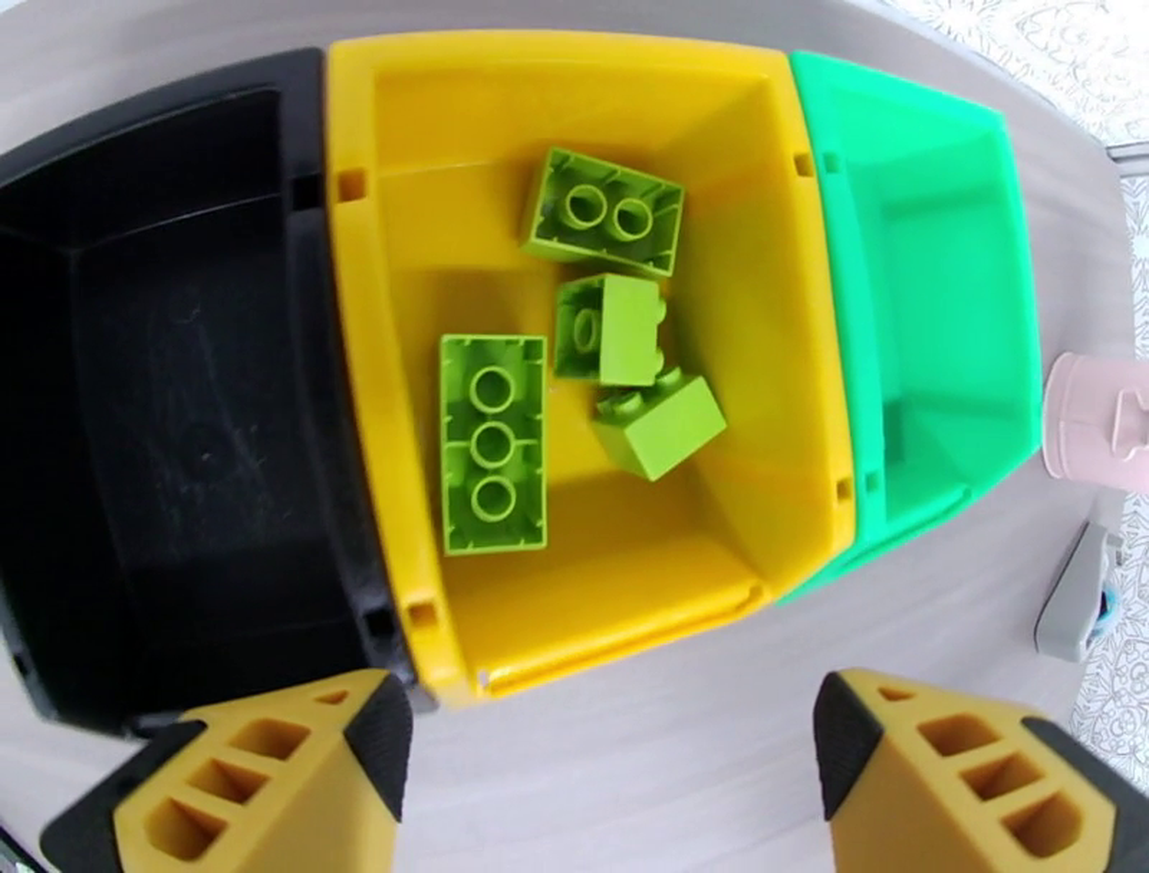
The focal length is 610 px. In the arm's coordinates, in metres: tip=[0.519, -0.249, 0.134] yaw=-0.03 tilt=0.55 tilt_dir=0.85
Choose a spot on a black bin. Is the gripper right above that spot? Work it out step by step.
Black bin: at (174, 361)
Spot straight below the gripper: (476, 554)
Error right in the picture ≈ -0.102 m
Error up in the picture ≈ 0.063 m
Picture right, in the arm's axes = (cos(yaw), sin(yaw)) = (cos(-0.03), sin(-0.03)) = (1.000, -0.030)
Picture up, in the arm's axes = (-sin(yaw), cos(yaw)) = (0.030, 1.000)
Move = error right × picture right + error up × picture up = -0.102 × (1.000, -0.030) + 0.063 × (0.030, 1.000) = (-0.100, 0.066) m
Goal = tip + move = (0.519, -0.249) + (-0.100, 0.066) = (0.419, -0.183) m
Length of the move = √((-0.100)² + 0.066²) = 0.120 m
Lined up (within 0.02 m)? 0.120 ≥ 0.02, so no
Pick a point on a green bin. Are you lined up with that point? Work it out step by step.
Green bin: at (935, 289)
Spot straight below the gripper: (476, 554)
Error right in the picture ≈ 0.188 m
Error up in the picture ≈ 0.100 m
Picture right, in the arm's axes = (cos(yaw), sin(yaw)) = (cos(-0.03), sin(-0.03)) = (1.000, -0.030)
Picture up, in the arm's axes = (-sin(yaw), cos(yaw)) = (0.030, 1.000)
Move = error right × picture right + error up × picture up = 0.188 × (1.000, -0.030) + 0.100 × (0.030, 1.000) = (0.191, 0.094) m
Goal = tip + move = (0.519, -0.249) + (0.191, 0.094) = (0.710, -0.155) m
Length of the move = √(0.191² + 0.094²) = 0.213 m
Lined up (within 0.02 m)? 0.213 ≥ 0.02, so no
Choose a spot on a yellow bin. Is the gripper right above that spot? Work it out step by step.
Yellow bin: at (385, 289)
Spot straight below the gripper: (476, 554)
Error right in the picture ≈ -0.031 m
Error up in the picture ≈ 0.072 m
Picture right, in the arm's axes = (cos(yaw), sin(yaw)) = (cos(-0.03), sin(-0.03)) = (1.000, -0.030)
Picture up, in the arm's axes = (-sin(yaw), cos(yaw)) = (0.030, 1.000)
Move = error right × picture right + error up × picture up = -0.031 × (1.000, -0.030) + 0.072 × (0.030, 1.000) = (-0.029, 0.073) m
Goal = tip + move = (0.519, -0.249) + (-0.029, 0.073) = (0.490, -0.176) m
Length of the move = √((-0.029)² + 0.073²) = 0.079 m
Lined up (within 0.02 m)? 0.079 ≥ 0.02, so no
